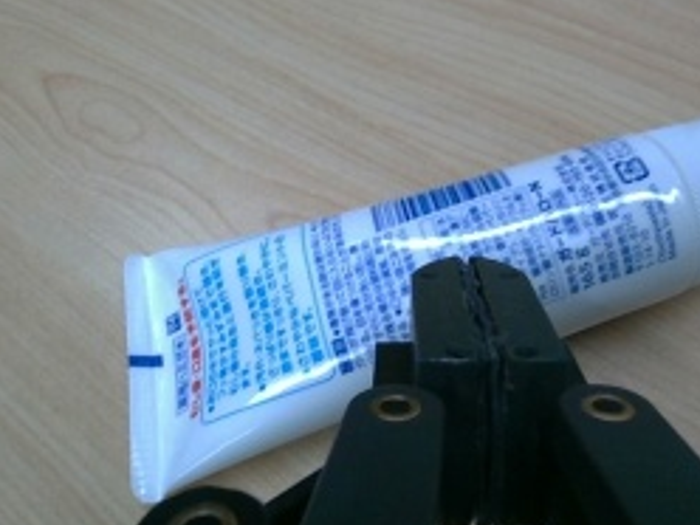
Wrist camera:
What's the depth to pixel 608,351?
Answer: 0.145 metres.
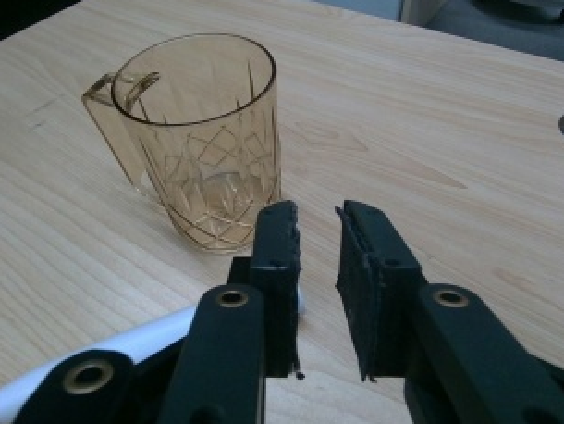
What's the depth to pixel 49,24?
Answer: 0.449 metres.
